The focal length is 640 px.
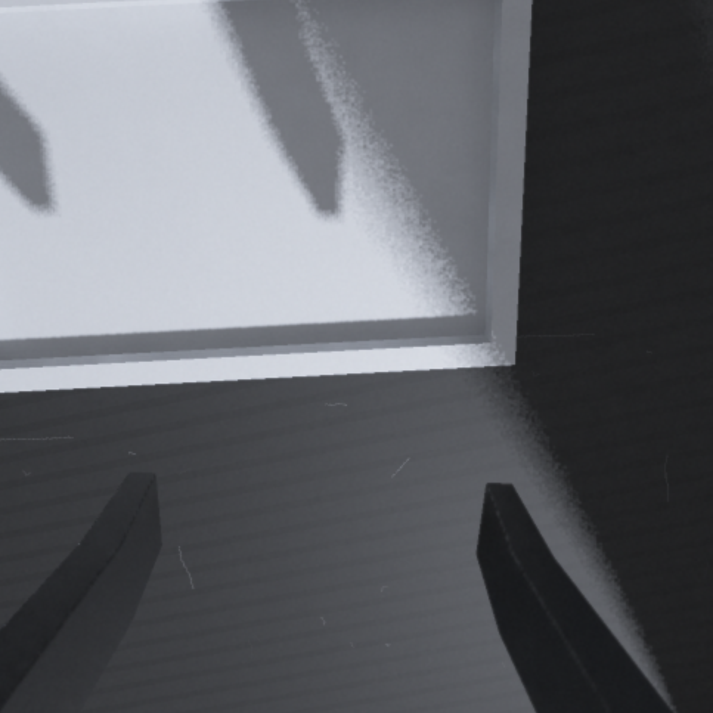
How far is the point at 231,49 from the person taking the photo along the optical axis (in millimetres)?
177

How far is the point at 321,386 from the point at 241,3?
0.118m

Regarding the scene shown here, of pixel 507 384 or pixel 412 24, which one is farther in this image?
pixel 507 384

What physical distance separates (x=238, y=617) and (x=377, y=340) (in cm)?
12.9

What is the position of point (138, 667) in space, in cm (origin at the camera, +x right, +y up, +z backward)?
(-8.9, -12.7, -26.0)

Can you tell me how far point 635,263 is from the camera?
20.7 centimetres

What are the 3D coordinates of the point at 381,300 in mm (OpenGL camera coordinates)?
(8, 18, -205)

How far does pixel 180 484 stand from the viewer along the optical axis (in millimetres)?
230

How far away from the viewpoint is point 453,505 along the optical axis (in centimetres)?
23.8

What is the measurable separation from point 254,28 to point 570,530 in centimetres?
20.3

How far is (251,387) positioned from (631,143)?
0.143 meters

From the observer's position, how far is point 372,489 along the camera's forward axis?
234 mm

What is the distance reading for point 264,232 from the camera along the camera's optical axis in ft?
0.641

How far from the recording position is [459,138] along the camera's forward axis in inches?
7.39

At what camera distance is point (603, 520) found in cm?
24.3

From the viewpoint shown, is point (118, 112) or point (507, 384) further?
point (507, 384)
